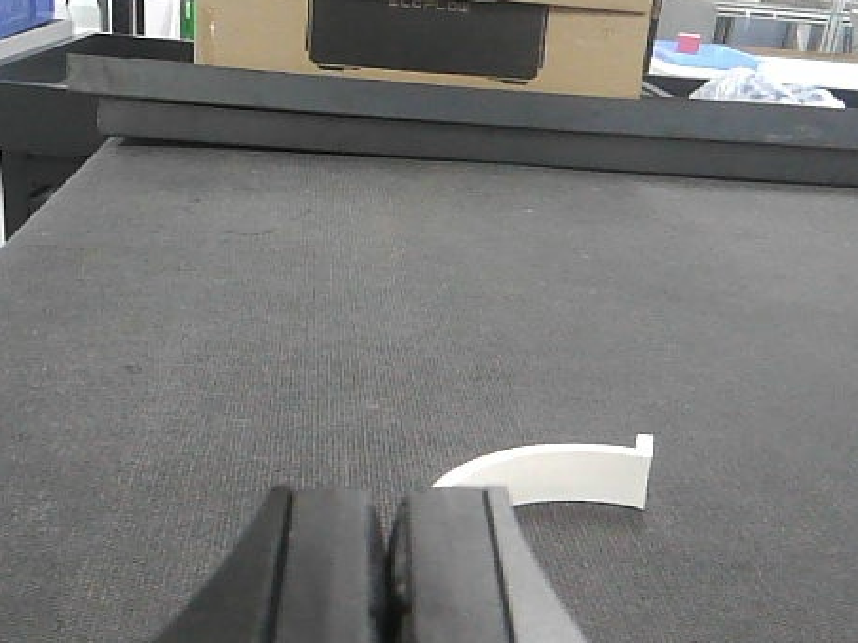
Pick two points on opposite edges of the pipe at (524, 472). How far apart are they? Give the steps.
Real size ~ 9.0 cm
Edge pixels: (445, 472), (650, 472)
Size in the image = 650 - 445 = 205 px
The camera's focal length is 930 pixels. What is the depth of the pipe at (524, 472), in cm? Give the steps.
Distance = focal length * real size / size in the image = 930 * 9.0 / 205 = 40.8 cm
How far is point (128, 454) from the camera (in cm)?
42.0
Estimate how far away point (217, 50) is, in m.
0.93
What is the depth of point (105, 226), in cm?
70.5
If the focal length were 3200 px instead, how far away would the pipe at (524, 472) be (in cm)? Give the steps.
Distance = focal length * real size / size in the image = 3200 * 9.0 / 205 = 140.5 cm
